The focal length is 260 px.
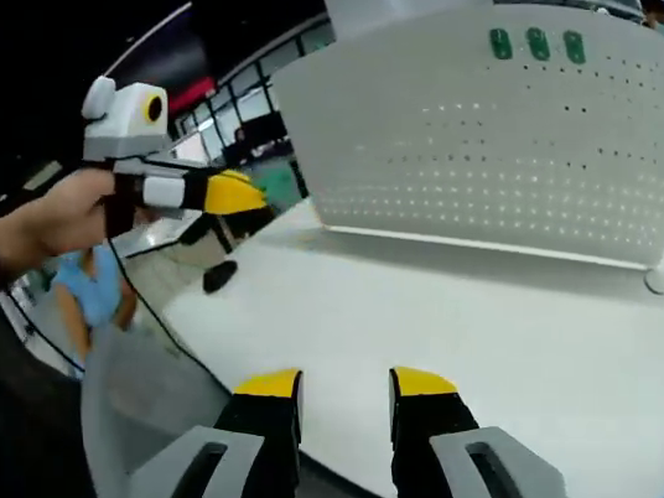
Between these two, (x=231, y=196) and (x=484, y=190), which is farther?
(x=484, y=190)

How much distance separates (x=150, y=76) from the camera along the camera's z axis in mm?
524

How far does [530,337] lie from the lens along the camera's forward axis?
22.4 cm

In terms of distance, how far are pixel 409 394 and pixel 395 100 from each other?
38.0 centimetres

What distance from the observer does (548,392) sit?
163 mm

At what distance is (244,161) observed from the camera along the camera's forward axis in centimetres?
271.9

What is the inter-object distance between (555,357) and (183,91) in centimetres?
95.1

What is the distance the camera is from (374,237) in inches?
20.38

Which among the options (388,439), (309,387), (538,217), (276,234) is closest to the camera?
(388,439)

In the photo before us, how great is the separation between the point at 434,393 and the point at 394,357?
0.701 feet

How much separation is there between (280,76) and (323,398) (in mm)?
543

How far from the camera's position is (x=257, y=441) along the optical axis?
53 mm

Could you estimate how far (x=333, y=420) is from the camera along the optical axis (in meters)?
0.230

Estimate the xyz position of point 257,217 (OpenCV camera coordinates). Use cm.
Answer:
(-81.4, -34.0, 275.9)

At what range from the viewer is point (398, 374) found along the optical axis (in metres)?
0.097

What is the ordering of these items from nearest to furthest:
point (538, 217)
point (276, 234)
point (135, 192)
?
point (135, 192) → point (538, 217) → point (276, 234)

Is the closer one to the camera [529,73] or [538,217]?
[529,73]

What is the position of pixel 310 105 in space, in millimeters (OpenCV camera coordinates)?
(-43, -265, 435)

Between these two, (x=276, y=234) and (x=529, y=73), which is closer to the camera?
(x=529, y=73)

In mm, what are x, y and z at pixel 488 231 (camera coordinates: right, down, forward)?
(248, -28, 364)

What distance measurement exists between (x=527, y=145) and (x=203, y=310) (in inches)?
24.20

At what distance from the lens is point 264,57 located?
358.7 cm
